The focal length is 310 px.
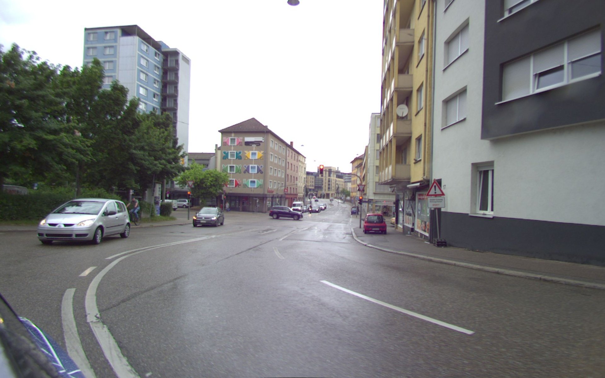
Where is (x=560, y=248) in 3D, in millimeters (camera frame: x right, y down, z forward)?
(7692, 1734, 9215)

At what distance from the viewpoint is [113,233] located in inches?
460

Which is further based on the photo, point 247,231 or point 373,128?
point 373,128

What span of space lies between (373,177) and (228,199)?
28761mm

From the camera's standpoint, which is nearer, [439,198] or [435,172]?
[439,198]

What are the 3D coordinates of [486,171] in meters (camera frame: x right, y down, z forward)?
(7.47, -0.64, 12.46)

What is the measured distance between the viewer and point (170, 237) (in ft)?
46.3

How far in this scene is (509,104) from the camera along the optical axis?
1053cm

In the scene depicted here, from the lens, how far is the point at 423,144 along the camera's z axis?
60.8ft

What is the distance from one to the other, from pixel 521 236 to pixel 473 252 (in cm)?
192

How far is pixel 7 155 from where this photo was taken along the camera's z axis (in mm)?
17548

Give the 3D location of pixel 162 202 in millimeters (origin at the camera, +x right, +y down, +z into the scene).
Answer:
(-13837, 1475, 32142)

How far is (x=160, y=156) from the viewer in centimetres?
2653

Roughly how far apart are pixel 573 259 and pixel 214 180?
171 ft

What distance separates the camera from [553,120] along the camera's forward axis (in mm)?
9236

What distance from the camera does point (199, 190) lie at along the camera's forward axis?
5645 cm

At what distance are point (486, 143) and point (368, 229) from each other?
39.0ft

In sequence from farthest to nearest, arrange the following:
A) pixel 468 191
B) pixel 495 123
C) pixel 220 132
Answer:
1. pixel 220 132
2. pixel 468 191
3. pixel 495 123

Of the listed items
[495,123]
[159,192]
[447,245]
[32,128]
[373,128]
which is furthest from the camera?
[373,128]

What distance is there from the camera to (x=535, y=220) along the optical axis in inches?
388

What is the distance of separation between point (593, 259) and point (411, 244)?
741 cm

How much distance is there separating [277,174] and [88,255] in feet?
201

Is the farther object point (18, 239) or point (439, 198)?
point (439, 198)
